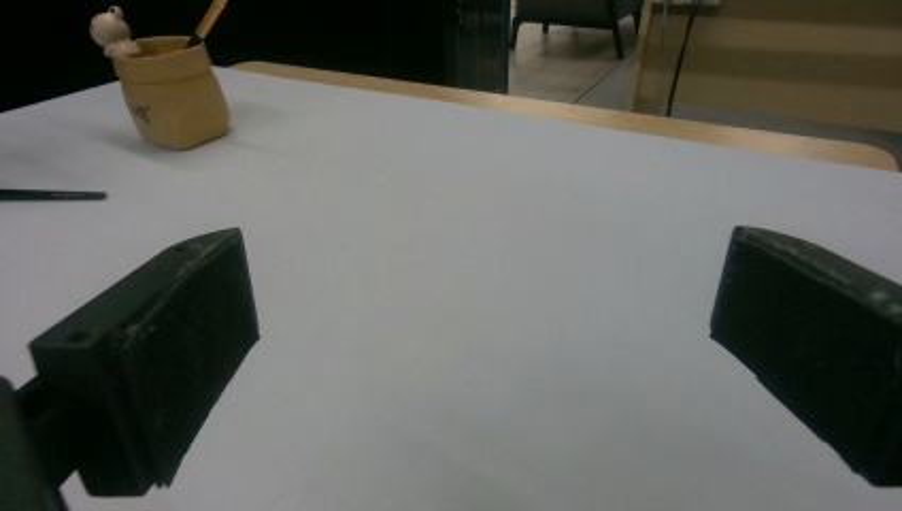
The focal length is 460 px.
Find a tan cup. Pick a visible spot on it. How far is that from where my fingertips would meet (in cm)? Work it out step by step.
Where the fingertips would meet: pixel (487, 282), depth ≈ 11.2 cm
Tan cup: pixel (171, 86), depth ≈ 36.7 cm
Forward = object depth - fingertip depth = 36.7 - 11.2 = 25.5 cm
Right of the fingertips ≈ -23.2 cm
Down from the fingertips ≈ -14.2 cm
Straight-line distance = sqrt(forward^2 + right^2 + down^2) = sqrt(25.5^2 + (-23.2)^2 + (-14.2)^2) = 37.3 cm
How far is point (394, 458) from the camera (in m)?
0.164
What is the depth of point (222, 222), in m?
0.300
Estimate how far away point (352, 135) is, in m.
0.409
